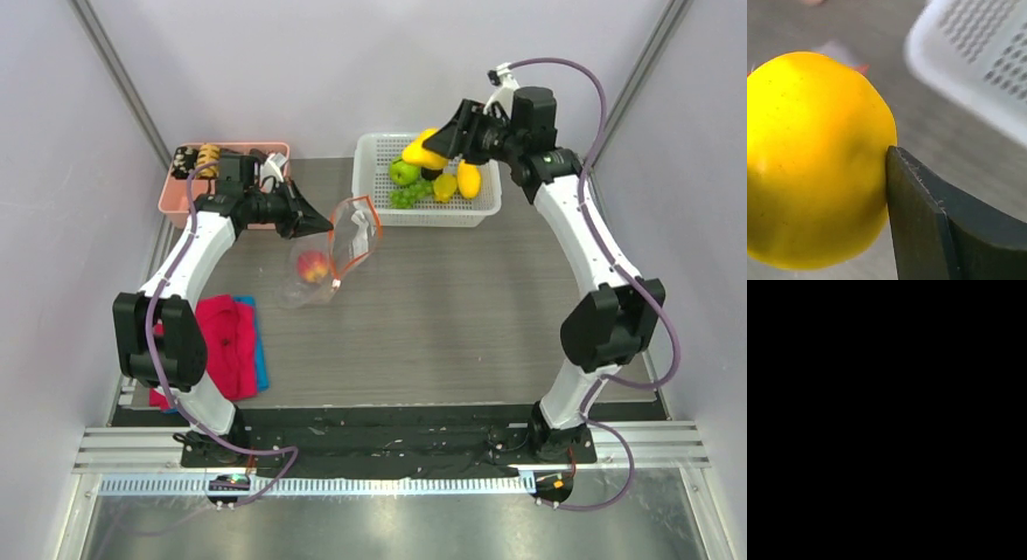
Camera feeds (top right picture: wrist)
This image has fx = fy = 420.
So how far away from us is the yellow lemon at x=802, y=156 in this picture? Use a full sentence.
Seen from the camera, the yellow lemon at x=802, y=156 lies at a depth of 12.0 centimeters.

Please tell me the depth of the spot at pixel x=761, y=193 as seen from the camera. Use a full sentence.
The spot at pixel x=761, y=193 lies at roughly 11.9 centimeters from the camera.

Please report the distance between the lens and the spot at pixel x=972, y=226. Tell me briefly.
The depth of the spot at pixel x=972, y=226 is 8.3 centimeters.

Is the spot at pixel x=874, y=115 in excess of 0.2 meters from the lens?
No

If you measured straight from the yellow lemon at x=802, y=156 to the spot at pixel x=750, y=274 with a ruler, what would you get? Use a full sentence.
A string stretched from the yellow lemon at x=802, y=156 to the spot at pixel x=750, y=274 would measure 42.5 centimeters.

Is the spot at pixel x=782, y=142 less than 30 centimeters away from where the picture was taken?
Yes

